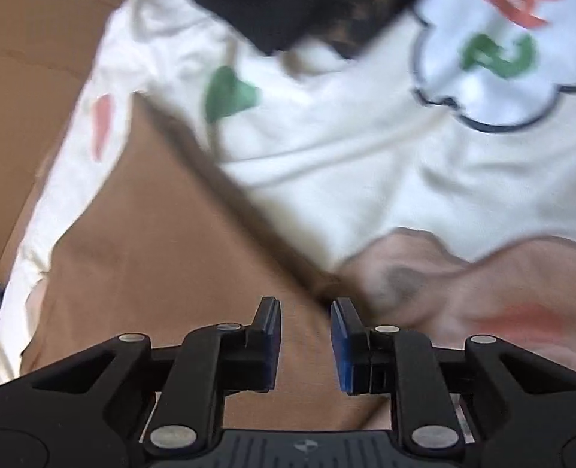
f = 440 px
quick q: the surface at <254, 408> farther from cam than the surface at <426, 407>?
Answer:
Yes
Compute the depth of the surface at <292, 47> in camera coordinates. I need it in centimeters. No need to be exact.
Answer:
27 centimetres
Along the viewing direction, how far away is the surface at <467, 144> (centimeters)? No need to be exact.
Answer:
19 centimetres
